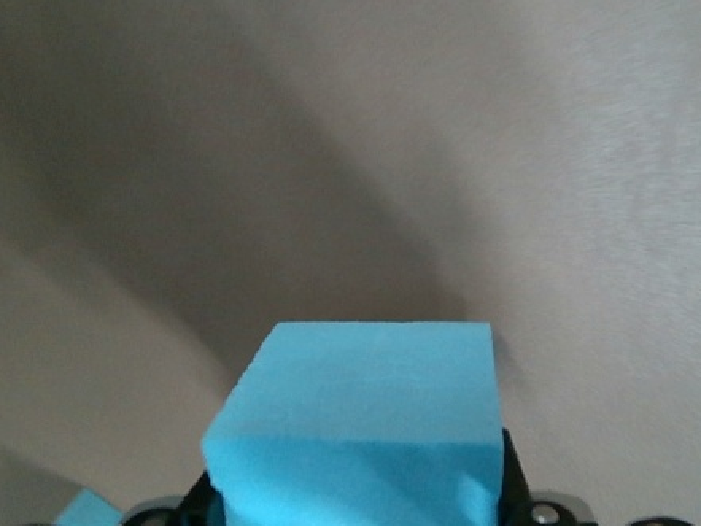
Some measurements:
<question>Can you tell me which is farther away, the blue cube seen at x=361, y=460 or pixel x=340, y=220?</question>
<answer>Pixel x=340, y=220.</answer>
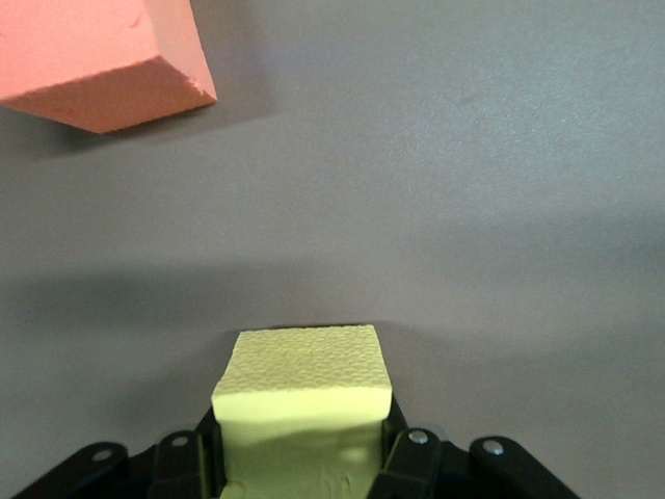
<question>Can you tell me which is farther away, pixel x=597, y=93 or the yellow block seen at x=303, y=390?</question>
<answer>Pixel x=597, y=93.</answer>
